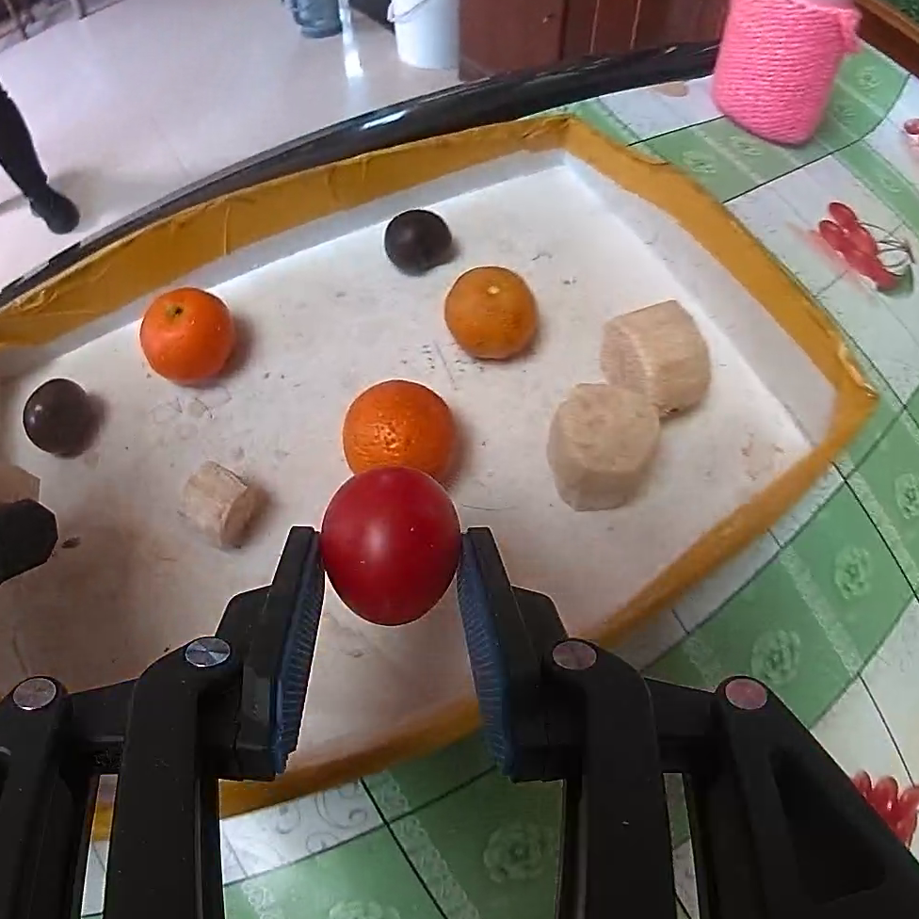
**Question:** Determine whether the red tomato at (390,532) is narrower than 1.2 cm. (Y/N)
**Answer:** N.

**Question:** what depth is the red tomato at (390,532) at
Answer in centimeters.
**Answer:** 10.5 cm.

